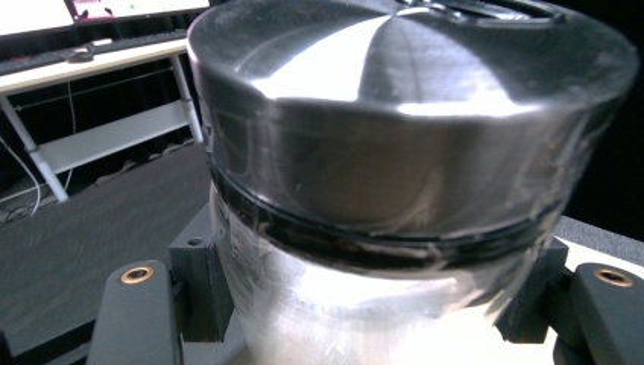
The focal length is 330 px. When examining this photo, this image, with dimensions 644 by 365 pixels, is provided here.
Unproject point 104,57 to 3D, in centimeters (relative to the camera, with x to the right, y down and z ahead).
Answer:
(-90.2, -51.9, 135.1)

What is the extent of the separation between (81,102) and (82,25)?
0.357 metres

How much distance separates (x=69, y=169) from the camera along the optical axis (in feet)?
5.284

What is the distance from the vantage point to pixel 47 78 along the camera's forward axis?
46.01 inches

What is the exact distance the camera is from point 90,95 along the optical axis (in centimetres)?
162.6

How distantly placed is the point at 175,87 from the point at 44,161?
2.585ft

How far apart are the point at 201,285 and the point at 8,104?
71.41 inches

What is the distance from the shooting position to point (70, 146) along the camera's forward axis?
1.559 meters

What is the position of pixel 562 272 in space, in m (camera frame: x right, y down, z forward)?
(0.055, 0.021, 0.075)

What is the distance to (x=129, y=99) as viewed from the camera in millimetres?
1784

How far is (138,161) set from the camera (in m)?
2.092

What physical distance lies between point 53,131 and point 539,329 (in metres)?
1.985

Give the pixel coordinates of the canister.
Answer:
(395, 152)

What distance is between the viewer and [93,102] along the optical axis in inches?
64.81

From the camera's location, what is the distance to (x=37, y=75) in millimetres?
1180
